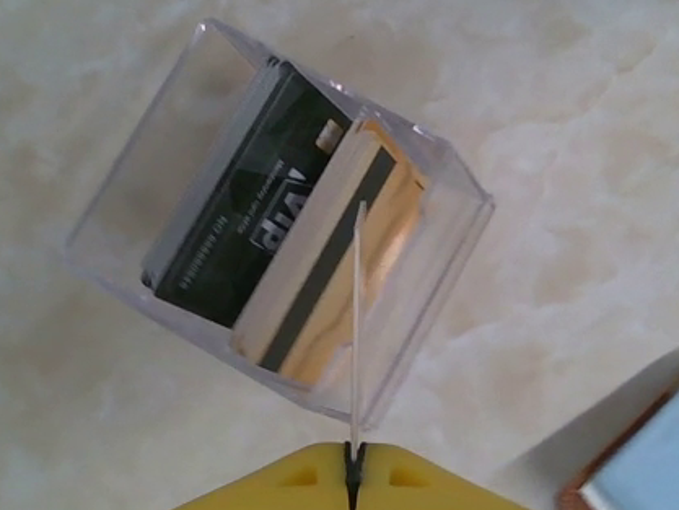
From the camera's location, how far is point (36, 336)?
287 mm

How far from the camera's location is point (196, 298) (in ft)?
0.71

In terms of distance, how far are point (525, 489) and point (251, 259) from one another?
5.14 inches

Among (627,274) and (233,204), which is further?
(627,274)

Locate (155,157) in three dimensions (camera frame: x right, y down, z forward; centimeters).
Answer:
(-8.4, -4.5, 29.4)

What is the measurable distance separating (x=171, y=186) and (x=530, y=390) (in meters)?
0.17

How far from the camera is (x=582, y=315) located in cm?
24.4

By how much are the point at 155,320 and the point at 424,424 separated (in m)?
0.12

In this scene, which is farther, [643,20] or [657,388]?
[643,20]

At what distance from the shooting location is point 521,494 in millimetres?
235

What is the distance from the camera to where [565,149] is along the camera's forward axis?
0.26 meters

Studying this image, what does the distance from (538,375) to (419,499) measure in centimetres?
18.1

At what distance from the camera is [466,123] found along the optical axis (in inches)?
10.59

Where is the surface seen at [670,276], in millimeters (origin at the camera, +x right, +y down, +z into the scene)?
(126, 8, 240)

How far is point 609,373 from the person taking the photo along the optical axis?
238 millimetres

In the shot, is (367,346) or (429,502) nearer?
(429,502)

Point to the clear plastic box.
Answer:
(140, 199)

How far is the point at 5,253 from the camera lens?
29.9 cm
